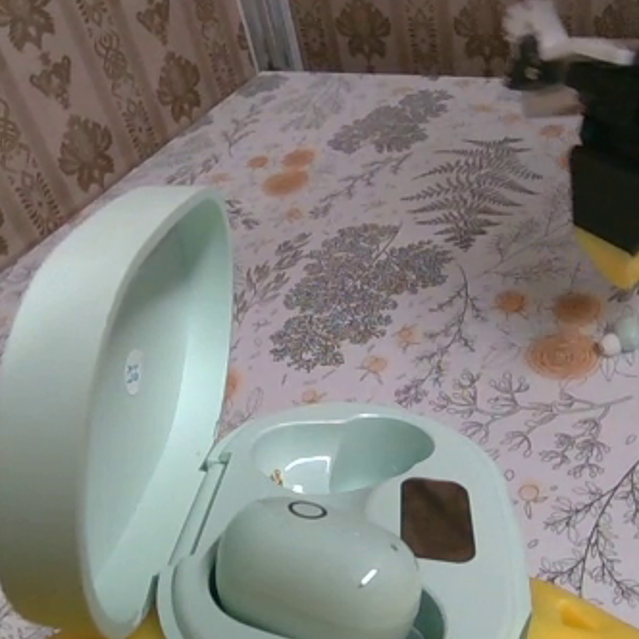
Prompt: how wide the earbud is?
Response: 0.5 inches.

Prompt: Tell me how far into the scene the case lid sits, measured from the camera.
A. 1.3 inches
B. 0.3 inches
C. 2.4 inches
D. 0.7 inches
Response: C

Prompt: What is the longest dimension of the earbud?
Response: 0.8 inches.

Prompt: Give the 3D distance separating the case lid at (62, 430) and the earbud at (306, 570).
A. 1.1 inches
B. 1.6 inches
Response: A

